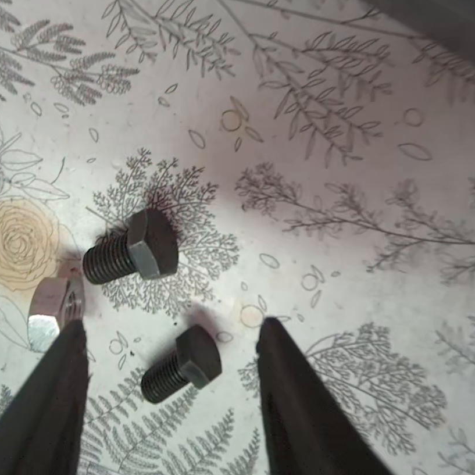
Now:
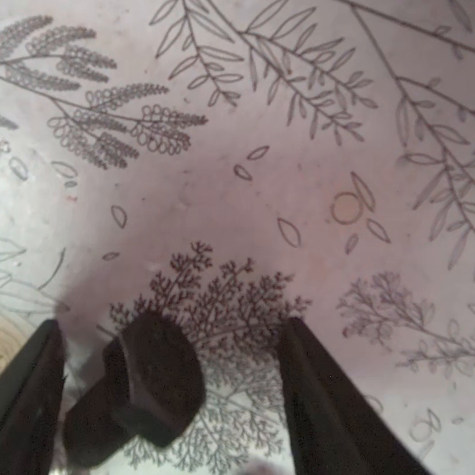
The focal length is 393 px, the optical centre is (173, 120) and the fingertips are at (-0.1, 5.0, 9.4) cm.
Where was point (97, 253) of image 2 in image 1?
[83, 159]
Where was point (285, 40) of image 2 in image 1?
[178, 19]
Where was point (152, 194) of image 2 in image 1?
[111, 119]
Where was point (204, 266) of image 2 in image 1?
[147, 164]
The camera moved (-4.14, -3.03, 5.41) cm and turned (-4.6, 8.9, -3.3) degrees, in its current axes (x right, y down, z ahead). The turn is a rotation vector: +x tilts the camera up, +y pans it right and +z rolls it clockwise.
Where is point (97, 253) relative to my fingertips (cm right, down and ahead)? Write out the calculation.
Same point in image 1: (83, 159)
Lens distortion: small
With the camera's turn undone = (83, 159) rotated by (4.6, -8.9, 3.3) degrees = (15, 121)
Disparity in y = 121 − 253 = -132 px
Pixels from centre = 121 − 120 = 1 px
Depth = (focal length × move down − pixels from centre × move ahead) ÷ disparity = (393 × (-3.03) − 1 × 5.41) ÷ (-132) = (-1190.79 − 5.41) ÷ (-132) = -1196.2 ÷ (-132) = 9.1 cm
Right of the camera ≈ -1.8 cm
Down from the camera ≈ 2.9 cm
Offset = (right, down, depth) − fingertips = (-1.8, 2.9, 9.1) − (-0.1, 5.0, 9.4) = (-1.7, -2.1, -0.3) cm
If I closed now, would that point be between the fingertips? no
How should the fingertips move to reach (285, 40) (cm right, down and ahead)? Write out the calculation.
Same point in image 1: (178, 19)
Lens distortion: small
With the camera's turn undone = (178, 19) rotated by (4.6, -8.9, 3.3) degrees = (123, -18)
Disparity in x = 123 − 285 = -162 px
Pixels from centre = 123 − 173 = -50 px
Depth = (focal length × move right − pixels from centre × move ahead) ÷ disparity = (393 × (-4.14) − (-50) × 5.41) ÷ (-162) = (-1627.02 − (-270.5)) ÷ (-162) = -1356.52 ÷ (-162) = 8.4 cm
Right of the camera = (x − centre x) × depth ÷ focal length = (285 − 173) × 8.4 ÷ 393 = 2.4 cm
Down from the camera = (y − centre y) × depth ÷ focal length = (40 − 120) × 8.4 ÷ 393 = -1.7 cm
Offset = (right, down, depth) − fingertips = (2.4, -1.7, 8.4) − (-0.1, 5.0, 9.4) = (2.5, -6.7, -1.0) cm
If I closed now, would that point be between the fingertips? no
